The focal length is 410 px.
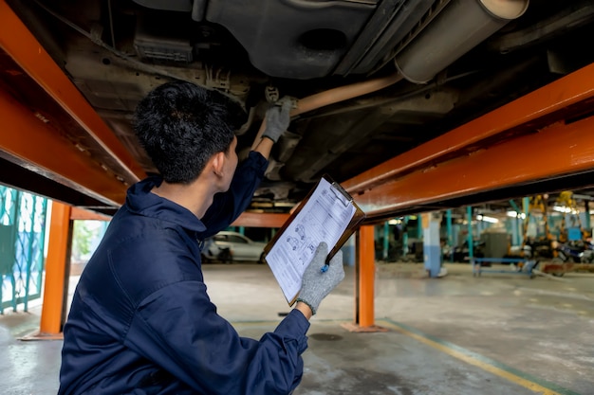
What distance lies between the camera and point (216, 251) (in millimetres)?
12461

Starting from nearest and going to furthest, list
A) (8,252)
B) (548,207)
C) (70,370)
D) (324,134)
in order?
(70,370), (324,134), (8,252), (548,207)

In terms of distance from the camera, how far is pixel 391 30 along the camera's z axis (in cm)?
146

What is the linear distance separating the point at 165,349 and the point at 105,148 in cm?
139

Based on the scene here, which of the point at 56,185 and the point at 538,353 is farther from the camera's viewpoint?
the point at 538,353

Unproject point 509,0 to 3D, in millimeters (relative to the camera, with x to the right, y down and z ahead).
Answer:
(696, -648, 1340)

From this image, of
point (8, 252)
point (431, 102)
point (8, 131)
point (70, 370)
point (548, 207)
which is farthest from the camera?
point (548, 207)

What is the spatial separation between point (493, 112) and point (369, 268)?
253cm

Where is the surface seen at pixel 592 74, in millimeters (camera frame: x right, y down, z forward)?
(825, -344, 1139)

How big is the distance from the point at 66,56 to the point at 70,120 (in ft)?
2.18

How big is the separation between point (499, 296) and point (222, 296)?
14.0 feet

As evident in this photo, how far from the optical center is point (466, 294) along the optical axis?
21.6 ft

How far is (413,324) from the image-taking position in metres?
4.15

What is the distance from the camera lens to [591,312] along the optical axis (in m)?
4.96

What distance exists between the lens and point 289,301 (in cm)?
124

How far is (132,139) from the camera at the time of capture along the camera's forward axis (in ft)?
11.1

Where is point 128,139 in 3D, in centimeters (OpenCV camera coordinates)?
(-140, -48, 339)

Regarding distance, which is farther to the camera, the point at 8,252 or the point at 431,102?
the point at 8,252

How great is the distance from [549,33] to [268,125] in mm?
1230

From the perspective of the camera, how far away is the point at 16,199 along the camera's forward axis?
4551 mm

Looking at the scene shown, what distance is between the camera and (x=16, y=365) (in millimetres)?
2652

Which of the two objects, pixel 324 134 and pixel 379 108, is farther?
pixel 324 134

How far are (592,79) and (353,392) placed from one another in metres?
1.92
